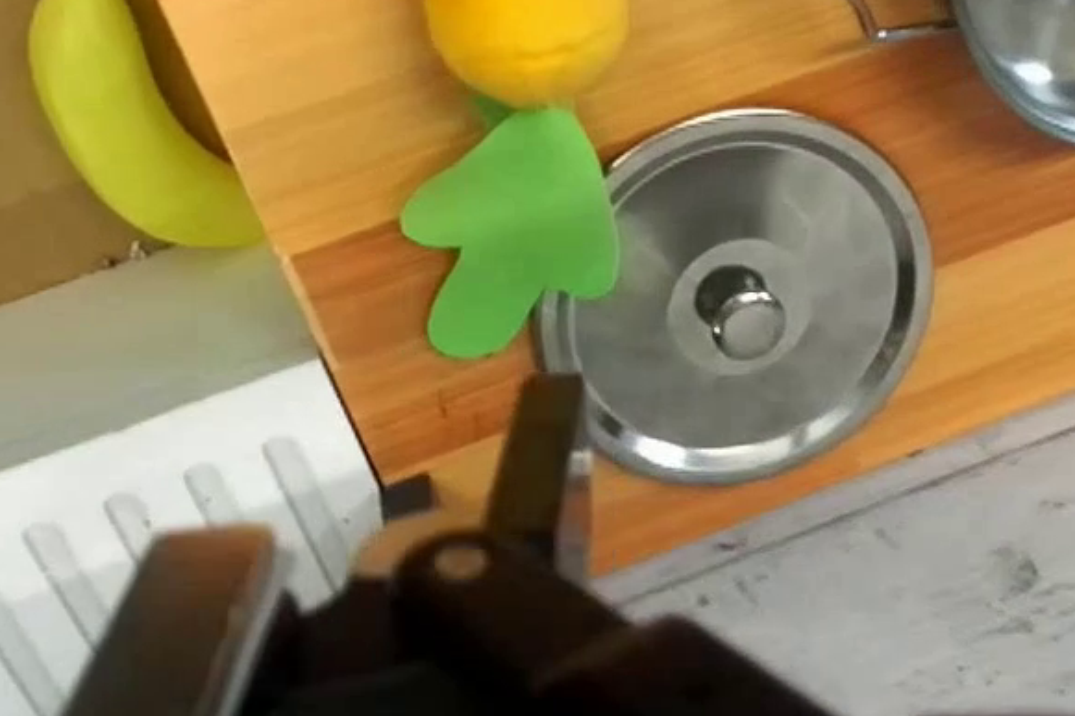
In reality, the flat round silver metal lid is 7.5 cm wide.
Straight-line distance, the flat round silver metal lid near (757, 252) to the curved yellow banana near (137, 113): 16.6 cm.
